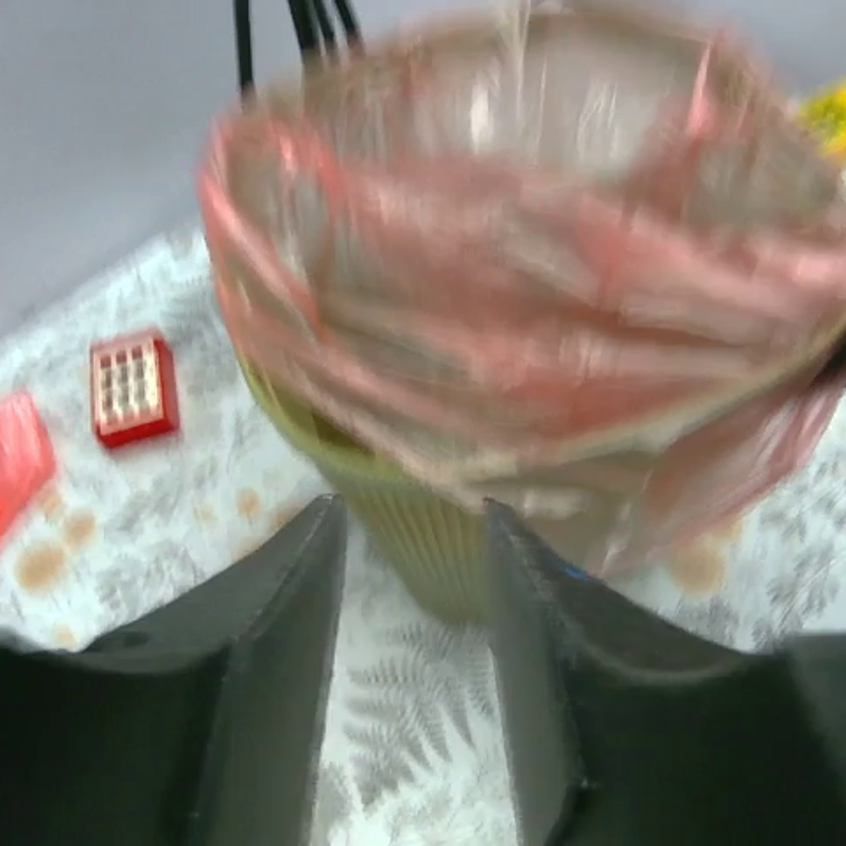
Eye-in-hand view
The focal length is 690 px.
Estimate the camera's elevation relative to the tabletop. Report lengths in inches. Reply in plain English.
The camera is at 19.6 inches.
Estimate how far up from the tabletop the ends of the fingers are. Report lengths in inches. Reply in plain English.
I'd estimate 14.2 inches.
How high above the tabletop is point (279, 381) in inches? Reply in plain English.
It's 11.5 inches up.
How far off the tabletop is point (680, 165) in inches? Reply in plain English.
It's 11.0 inches up.
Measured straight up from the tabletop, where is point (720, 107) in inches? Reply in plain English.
Its height is 11.4 inches.
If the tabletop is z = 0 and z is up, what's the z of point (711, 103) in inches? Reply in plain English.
It's 11.5 inches up.
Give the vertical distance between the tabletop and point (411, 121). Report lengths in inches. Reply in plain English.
Its height is 10.7 inches.
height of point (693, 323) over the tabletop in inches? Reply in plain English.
Its height is 10.9 inches.
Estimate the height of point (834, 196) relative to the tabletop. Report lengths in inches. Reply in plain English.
It's 11.5 inches up.
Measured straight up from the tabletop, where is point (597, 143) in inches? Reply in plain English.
Its height is 10.6 inches.
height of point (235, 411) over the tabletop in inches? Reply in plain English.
It's 0.0 inches up.
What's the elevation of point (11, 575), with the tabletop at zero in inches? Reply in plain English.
It's 0.0 inches up.
